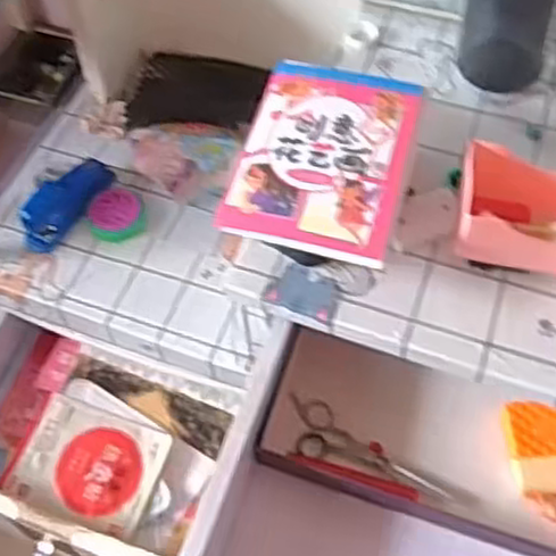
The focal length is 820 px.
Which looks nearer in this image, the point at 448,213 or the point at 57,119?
the point at 448,213

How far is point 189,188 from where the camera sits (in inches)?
37.67

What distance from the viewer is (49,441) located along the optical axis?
96.4cm

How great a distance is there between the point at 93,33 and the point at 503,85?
1.585ft

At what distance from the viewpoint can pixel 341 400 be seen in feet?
2.50

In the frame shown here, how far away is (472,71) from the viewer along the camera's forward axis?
0.80 metres

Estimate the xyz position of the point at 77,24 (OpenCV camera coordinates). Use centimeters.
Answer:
(-23.8, -30.0, 94.0)

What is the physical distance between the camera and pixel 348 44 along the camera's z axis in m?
0.84

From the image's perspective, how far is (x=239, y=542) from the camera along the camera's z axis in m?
0.72

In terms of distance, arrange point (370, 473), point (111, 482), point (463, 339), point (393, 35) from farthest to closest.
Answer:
1. point (111, 482)
2. point (393, 35)
3. point (370, 473)
4. point (463, 339)

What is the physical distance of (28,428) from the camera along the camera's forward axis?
97.8 centimetres

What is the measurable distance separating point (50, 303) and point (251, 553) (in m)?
0.35

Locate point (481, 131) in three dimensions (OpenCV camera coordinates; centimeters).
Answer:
(19.4, -14.1, 77.4)

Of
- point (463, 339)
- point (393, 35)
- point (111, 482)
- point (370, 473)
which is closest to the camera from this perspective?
point (463, 339)

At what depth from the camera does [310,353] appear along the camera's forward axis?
0.77 meters

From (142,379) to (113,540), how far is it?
205 mm

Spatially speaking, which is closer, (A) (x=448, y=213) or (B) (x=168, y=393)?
(A) (x=448, y=213)

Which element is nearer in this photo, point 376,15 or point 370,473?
point 370,473

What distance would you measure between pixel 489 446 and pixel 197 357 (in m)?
0.31

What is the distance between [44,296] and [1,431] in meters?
0.20

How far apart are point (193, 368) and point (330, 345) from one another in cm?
18.2

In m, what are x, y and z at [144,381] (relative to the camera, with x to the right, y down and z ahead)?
(-0.160, 0.121, 1.003)

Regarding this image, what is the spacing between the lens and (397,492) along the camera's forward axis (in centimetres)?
72.0
